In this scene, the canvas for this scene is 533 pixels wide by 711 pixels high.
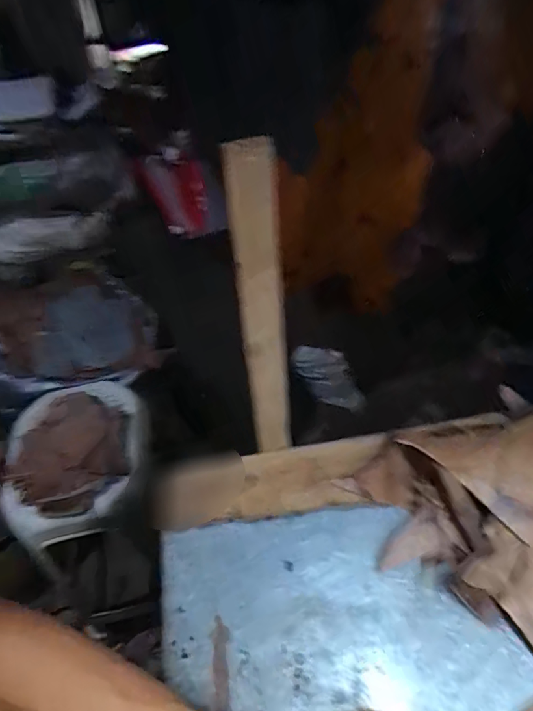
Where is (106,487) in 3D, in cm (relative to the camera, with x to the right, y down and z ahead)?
(-29.8, 24.5, 86.3)

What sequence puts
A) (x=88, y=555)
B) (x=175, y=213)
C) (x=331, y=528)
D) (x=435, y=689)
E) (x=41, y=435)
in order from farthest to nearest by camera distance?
1. (x=88, y=555)
2. (x=175, y=213)
3. (x=41, y=435)
4. (x=331, y=528)
5. (x=435, y=689)

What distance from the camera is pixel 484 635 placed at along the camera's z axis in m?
0.450

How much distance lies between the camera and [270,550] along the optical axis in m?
0.512

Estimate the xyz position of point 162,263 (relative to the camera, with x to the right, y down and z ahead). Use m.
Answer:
(-0.287, -0.255, 1.286)

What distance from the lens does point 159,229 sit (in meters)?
1.156

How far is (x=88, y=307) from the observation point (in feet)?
4.185

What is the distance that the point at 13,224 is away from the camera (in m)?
1.215

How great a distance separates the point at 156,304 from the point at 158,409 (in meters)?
0.300

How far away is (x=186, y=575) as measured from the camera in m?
0.492

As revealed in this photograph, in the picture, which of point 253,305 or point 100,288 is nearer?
point 253,305

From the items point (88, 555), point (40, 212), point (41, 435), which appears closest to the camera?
point (41, 435)

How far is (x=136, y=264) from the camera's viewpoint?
134.7cm

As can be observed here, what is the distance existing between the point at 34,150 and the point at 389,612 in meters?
1.126

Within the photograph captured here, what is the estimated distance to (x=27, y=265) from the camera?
1.394 m

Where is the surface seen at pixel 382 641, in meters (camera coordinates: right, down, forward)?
(0.114, 0.282, 0.458)

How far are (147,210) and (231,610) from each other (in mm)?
915

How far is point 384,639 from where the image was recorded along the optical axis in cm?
46.0

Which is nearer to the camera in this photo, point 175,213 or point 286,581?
point 286,581

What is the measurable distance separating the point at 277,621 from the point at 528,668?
0.778 feet

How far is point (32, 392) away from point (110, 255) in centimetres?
46.3

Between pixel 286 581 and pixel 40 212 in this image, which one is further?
pixel 40 212

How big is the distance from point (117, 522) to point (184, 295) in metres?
0.726
